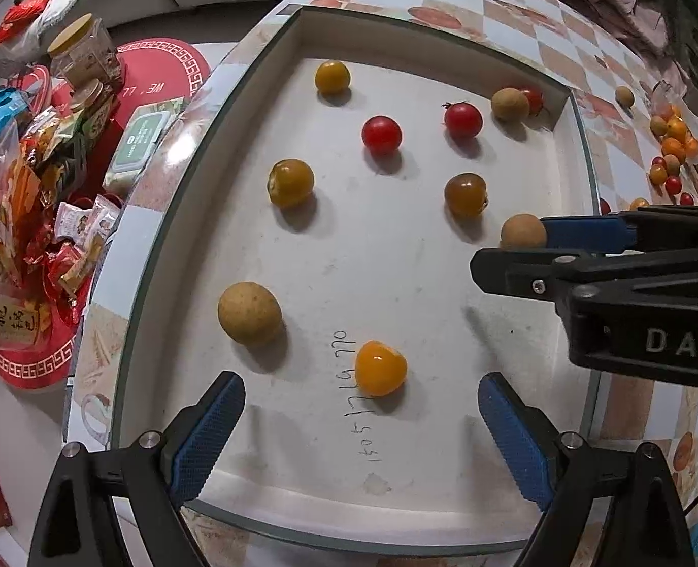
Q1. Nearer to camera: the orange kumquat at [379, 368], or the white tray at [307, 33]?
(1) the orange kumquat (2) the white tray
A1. 1

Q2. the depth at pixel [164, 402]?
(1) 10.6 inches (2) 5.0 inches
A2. 2

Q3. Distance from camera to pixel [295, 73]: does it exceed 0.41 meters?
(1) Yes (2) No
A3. 2

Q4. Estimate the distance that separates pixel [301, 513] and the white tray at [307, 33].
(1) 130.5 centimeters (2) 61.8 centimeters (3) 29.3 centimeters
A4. 3

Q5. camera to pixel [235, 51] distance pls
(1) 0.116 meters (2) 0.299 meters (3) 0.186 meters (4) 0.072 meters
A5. 3

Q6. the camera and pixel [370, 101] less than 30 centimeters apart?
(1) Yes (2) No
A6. 1

